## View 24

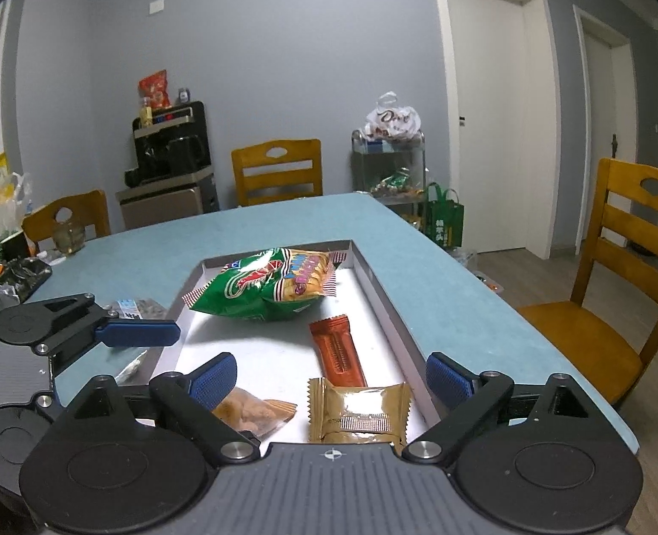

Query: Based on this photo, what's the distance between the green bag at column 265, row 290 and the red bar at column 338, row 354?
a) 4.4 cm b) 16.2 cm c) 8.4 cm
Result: c
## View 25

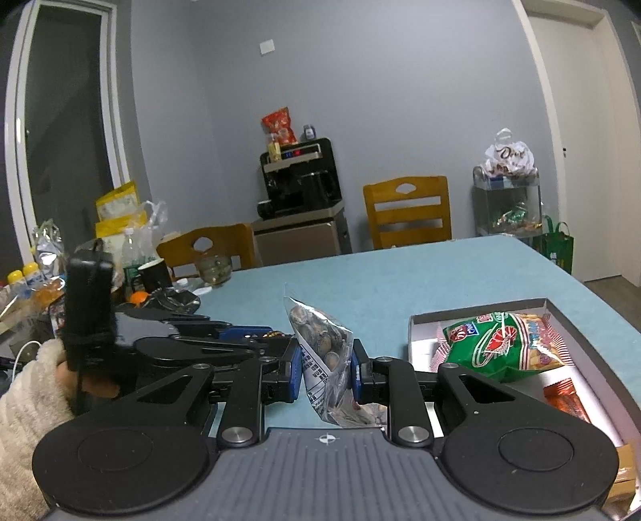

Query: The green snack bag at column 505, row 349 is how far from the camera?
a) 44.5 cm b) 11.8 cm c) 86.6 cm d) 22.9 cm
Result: d
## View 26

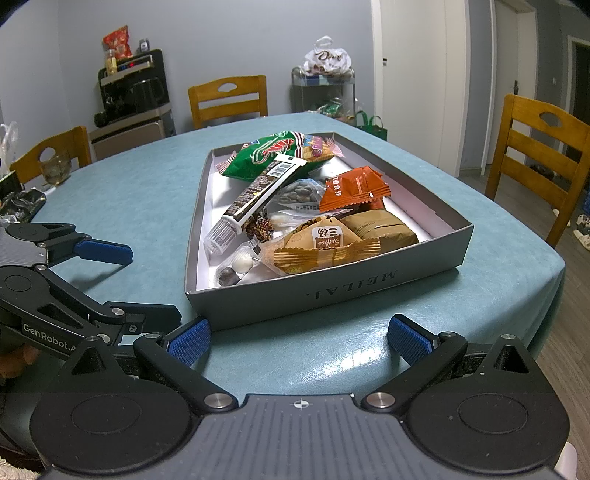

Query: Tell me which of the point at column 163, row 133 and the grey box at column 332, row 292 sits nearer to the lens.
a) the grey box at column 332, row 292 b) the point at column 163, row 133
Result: a
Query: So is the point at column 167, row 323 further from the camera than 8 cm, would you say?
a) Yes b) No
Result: a
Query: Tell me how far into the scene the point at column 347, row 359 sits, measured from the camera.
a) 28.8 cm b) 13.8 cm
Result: b
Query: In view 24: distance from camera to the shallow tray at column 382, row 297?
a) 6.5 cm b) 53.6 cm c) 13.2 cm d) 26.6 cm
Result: d
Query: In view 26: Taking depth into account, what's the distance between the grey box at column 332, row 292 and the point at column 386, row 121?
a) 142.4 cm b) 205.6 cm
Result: b
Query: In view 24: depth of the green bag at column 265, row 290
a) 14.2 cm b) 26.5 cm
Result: b
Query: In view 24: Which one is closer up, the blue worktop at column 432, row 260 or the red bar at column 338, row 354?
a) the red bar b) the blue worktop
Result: a
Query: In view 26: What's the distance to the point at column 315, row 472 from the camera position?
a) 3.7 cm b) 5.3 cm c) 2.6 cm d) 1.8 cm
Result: a
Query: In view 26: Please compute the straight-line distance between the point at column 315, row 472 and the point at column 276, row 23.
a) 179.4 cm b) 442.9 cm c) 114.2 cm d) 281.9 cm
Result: a
